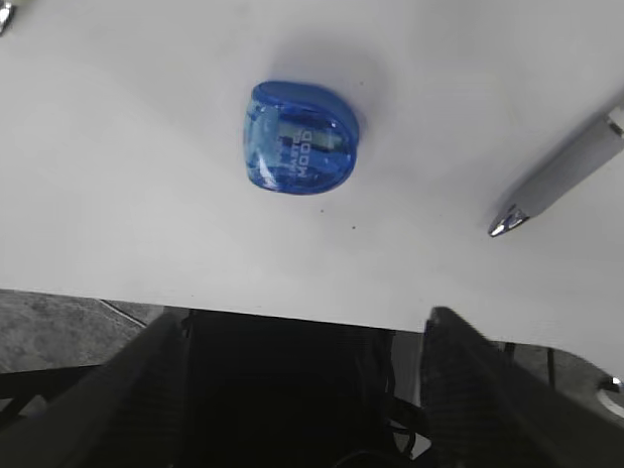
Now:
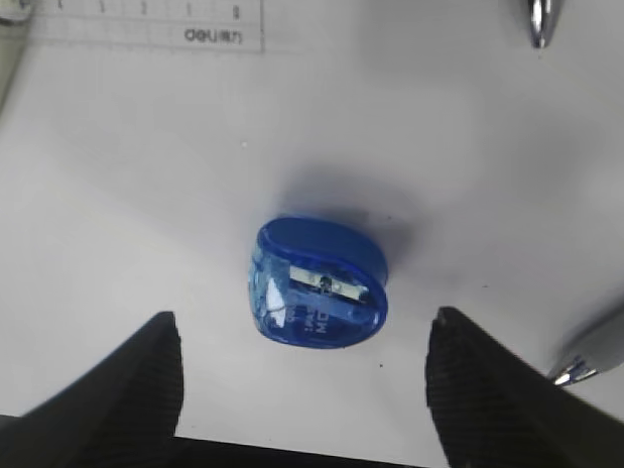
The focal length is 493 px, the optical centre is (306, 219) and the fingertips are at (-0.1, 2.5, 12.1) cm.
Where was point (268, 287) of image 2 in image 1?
[259, 136]
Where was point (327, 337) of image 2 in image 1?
[307, 183]
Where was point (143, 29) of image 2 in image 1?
out of view
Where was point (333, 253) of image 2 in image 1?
[314, 104]
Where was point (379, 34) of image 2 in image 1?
out of view
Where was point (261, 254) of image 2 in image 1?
[255, 106]
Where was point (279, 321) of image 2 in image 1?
[267, 167]
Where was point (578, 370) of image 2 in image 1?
[510, 220]
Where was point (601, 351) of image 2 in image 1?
[529, 199]
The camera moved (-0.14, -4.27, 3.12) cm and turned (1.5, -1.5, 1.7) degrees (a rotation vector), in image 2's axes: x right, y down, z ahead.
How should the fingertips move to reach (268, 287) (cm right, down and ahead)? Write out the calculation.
Same point in image 1: (259, 136)
Lens distortion: small
With the camera's turn undone = (259, 136) rotated by (-1.5, 1.5, -1.7) degrees = (270, 151)
Parallax in y = 151 - 287 = -136 px
Pixels from centre = 151 - 219 = -68 px
Depth = (focal length × move down - pixels from centre × move ahead) / parallax = (493 × (-4.27) - (-68) × 3.12) / (-136) = (-2105.11 - (-212.16)) / (-136) = -1892.95 / (-136) = 13.9 cm
Right of the camera = (x - centre x) × depth / focal length = (268 - 306) × 13.9 / 493 = -1.1 cm
Down from the camera = (y - centre y) × depth / focal length = (287 - 219) × 13.9 / 493 = 1.9 cm
Offset = (right, down, depth) - fingertips = (-1.1, 1.9, 13.9) - (-0.1, 2.5, 12.1) = (-1.0, -0.6, 1.8) cm
If I closed now, would that point be between the fingertips? no
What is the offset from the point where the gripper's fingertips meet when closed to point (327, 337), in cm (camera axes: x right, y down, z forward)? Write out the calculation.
Same point in image 1: (307, 183)
Lens distortion: small
With the camera's turn undone = (307, 183) rotated by (-1.5, 1.5, -1.7) degrees = (319, 196)
Parallax in y = 196 - 337 = -141 px
Pixels from centre = 196 - 219 = -23 px
Depth = (focal length × move down - pixels from centre × move ahead) / parallax = (493 × (-4.27) - (-23) × 3.12) / (-141) = (-2105.11 - (-71.76)) / (-141) = -2033.35 / (-141) = 14.4 cm
Right of the camera = (x - centre x) × depth / focal length = (327 - 306) × 14.4 / 493 = 0.6 cm
Down from the camera = (y - centre y) × depth / focal length = (337 - 219) × 14.4 / 493 = 3.4 cm
Offset = (right, down, depth) - fingertips = (0.6, 3.4, 14.4) - (-0.1, 2.5, 12.1) = (0.7, 0.9, 2.3) cm
If I closed now, would that point be between the fingertips? no
